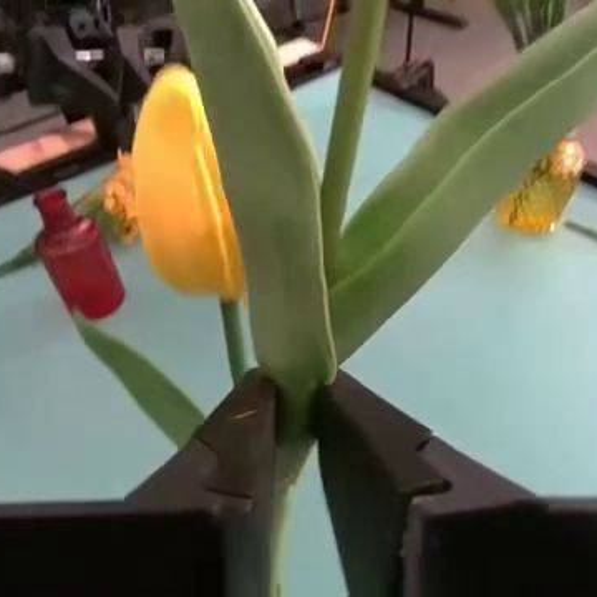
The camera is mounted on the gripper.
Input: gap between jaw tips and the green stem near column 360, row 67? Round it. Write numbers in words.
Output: six centimetres
